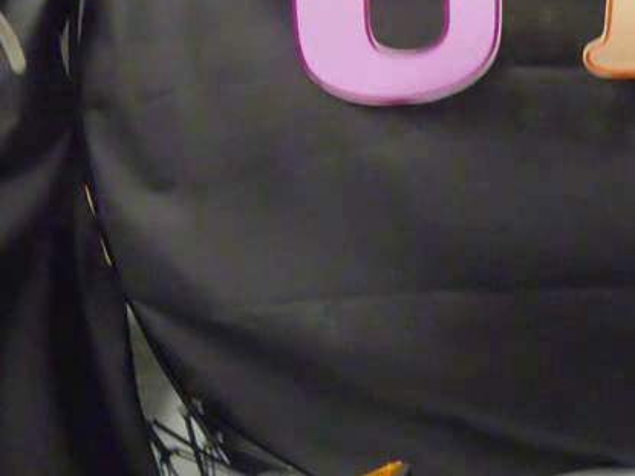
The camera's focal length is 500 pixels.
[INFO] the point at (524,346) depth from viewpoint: 675mm
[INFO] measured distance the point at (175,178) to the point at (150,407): 595mm
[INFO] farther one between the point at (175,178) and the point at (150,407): the point at (150,407)
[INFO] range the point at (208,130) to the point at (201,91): 63mm
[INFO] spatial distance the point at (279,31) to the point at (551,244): 488mm
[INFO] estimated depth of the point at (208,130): 662mm
